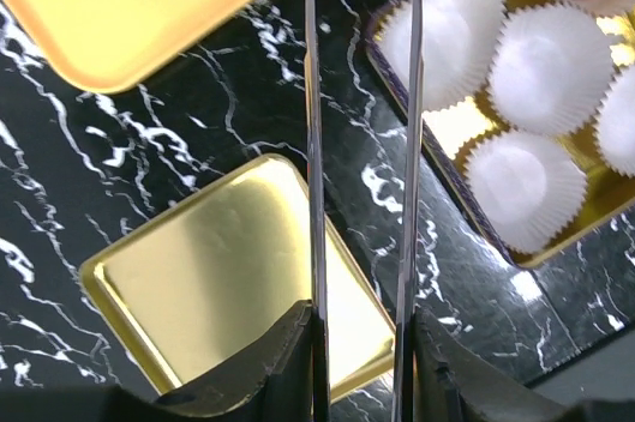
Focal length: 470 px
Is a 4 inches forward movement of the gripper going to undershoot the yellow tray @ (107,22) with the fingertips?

Yep.

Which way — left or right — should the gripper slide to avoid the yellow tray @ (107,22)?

right

